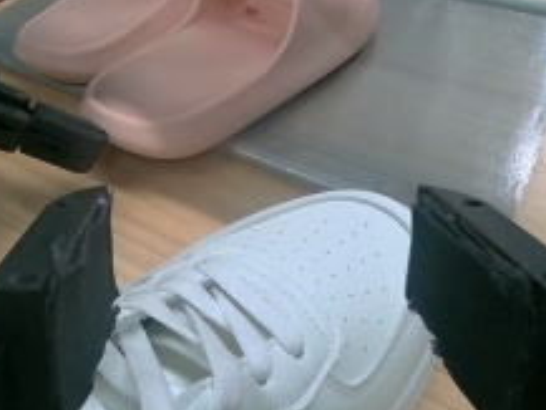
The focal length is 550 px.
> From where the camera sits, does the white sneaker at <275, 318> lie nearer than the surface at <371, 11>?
Yes
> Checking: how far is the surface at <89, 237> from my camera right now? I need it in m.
0.087 metres.
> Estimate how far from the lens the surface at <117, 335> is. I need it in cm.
Its depth is about 15.1 centimetres.
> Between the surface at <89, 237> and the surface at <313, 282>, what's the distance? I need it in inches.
Just about 4.3 inches.
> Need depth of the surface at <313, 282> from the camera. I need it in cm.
Depth: 18.5 centimetres.
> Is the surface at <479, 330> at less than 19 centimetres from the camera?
Yes
